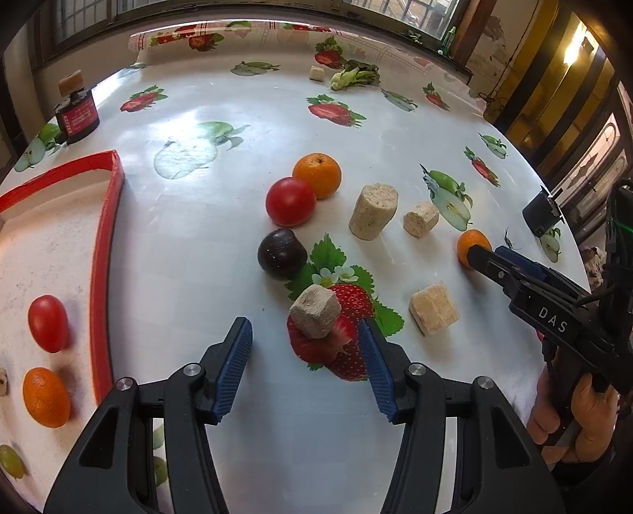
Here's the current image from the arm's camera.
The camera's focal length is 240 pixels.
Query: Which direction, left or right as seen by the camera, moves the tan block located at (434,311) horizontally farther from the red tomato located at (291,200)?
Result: right
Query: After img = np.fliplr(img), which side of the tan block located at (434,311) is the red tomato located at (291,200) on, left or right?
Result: right
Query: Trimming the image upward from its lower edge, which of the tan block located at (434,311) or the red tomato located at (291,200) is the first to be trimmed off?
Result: the tan block
